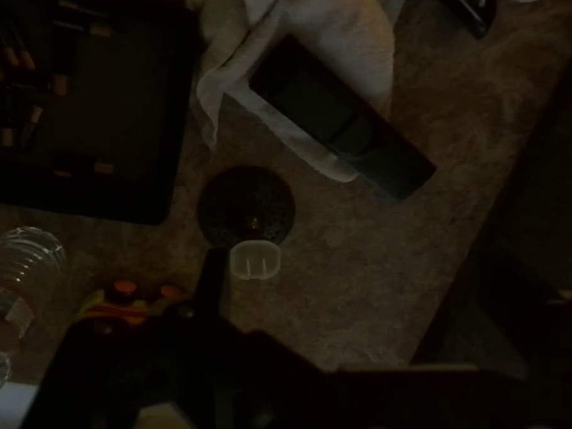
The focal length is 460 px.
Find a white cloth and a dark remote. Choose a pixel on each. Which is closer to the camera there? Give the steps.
White cloth: at (342, 17), depth ≈ 31.9 cm
Dark remote: at (342, 119), depth ≈ 37.9 cm
Compare the depths: 31.9 < 37.9
Answer: white cloth
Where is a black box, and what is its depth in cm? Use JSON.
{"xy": [181, 119], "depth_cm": 36.3}
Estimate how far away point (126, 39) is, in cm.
37.0
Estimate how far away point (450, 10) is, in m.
0.37
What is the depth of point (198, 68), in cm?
34.6
